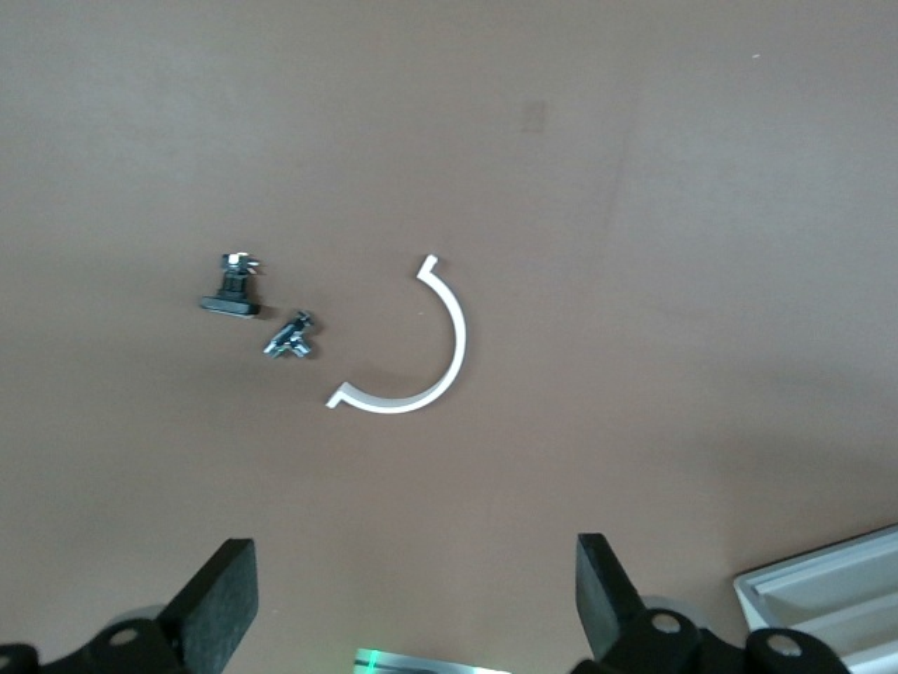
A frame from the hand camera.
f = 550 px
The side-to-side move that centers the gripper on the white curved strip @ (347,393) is 10.4 cm left.
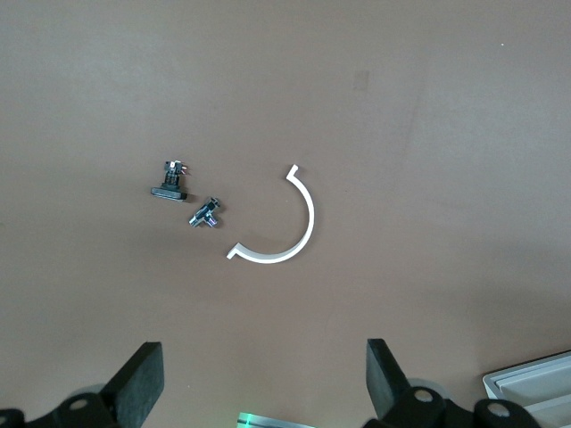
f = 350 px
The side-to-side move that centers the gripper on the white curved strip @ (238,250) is 7.5 cm left.
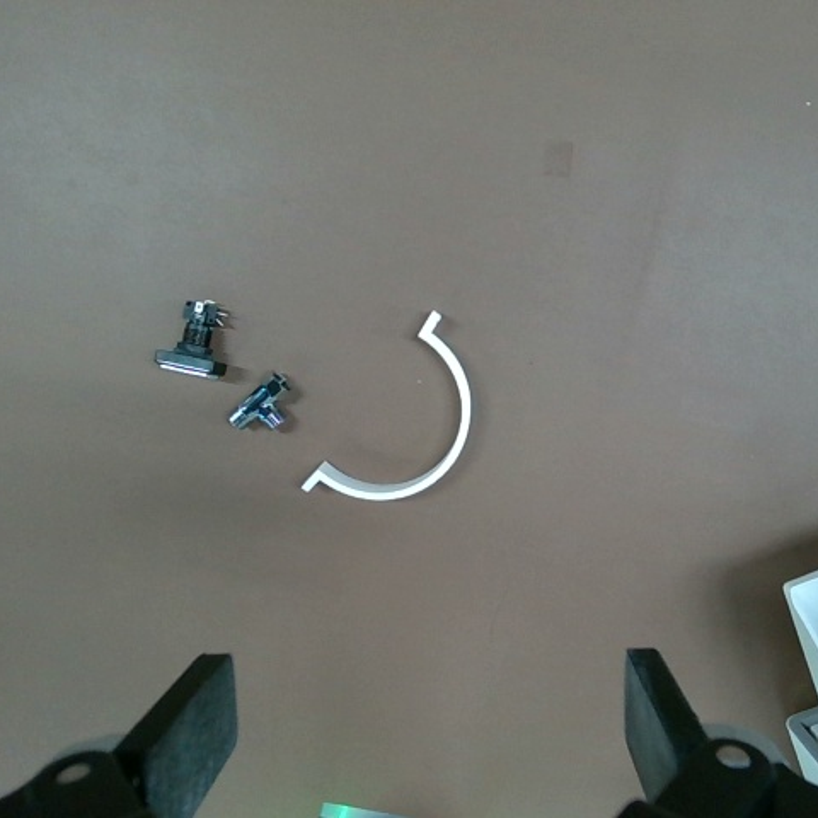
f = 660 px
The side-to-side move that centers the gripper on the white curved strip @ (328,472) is 12.2 cm left.
